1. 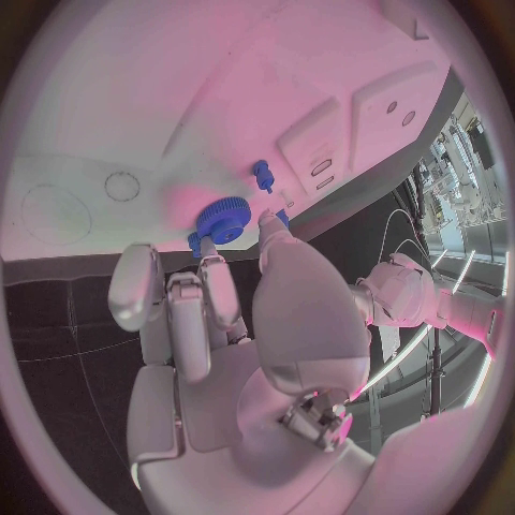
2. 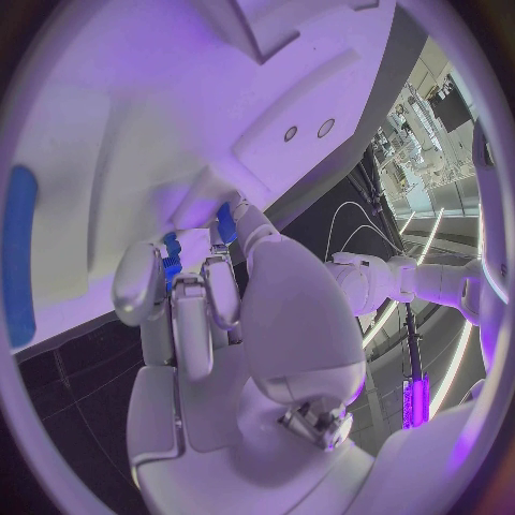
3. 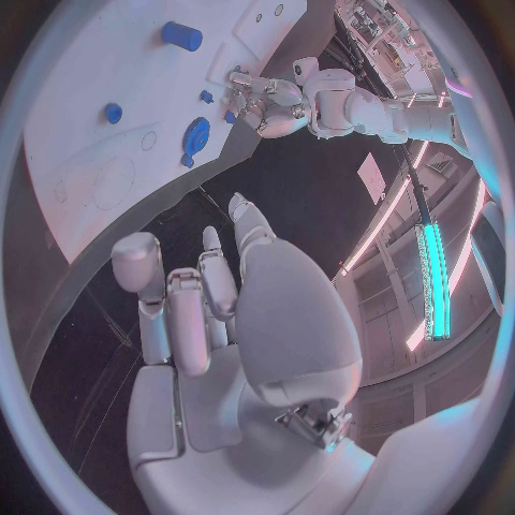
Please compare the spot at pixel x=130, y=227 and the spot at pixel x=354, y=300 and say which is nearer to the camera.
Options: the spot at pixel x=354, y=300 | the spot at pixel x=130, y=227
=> the spot at pixel x=130, y=227
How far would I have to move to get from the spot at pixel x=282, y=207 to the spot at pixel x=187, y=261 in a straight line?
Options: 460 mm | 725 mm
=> 725 mm
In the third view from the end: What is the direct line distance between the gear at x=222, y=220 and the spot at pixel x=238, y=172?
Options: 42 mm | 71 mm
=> 42 mm
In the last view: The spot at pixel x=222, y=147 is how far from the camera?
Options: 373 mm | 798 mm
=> 373 mm
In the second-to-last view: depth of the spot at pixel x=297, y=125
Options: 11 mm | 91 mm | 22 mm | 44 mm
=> 91 mm
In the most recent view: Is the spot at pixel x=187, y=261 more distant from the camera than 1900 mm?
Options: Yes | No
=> No
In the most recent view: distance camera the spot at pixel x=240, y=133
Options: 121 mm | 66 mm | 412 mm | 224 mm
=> 412 mm
